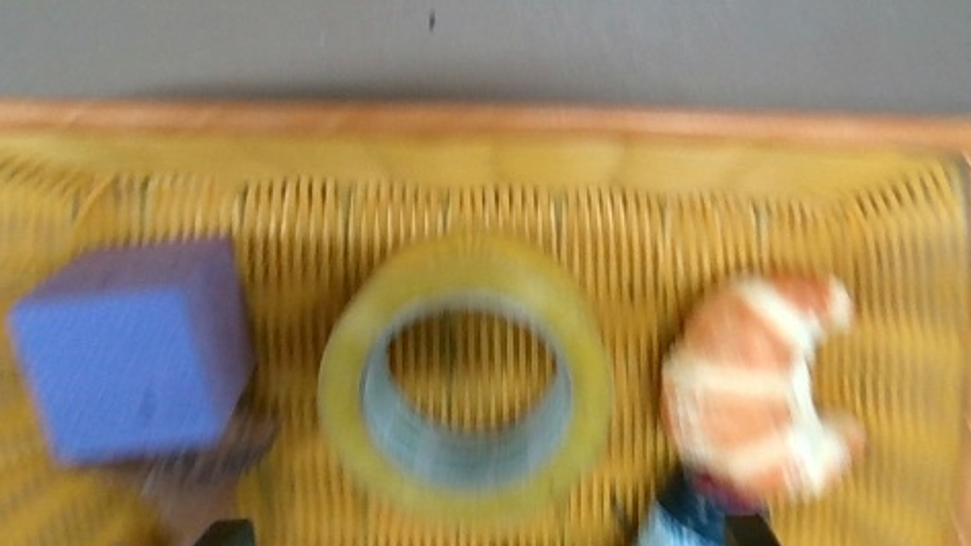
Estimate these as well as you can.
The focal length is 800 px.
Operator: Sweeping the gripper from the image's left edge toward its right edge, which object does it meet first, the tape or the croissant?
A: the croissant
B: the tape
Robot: B: the tape
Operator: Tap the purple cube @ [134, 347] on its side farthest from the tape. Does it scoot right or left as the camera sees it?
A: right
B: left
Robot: A: right
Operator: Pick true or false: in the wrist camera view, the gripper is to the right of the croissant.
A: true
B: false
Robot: B: false
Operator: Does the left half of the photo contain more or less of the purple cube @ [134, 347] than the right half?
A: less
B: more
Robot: B: more
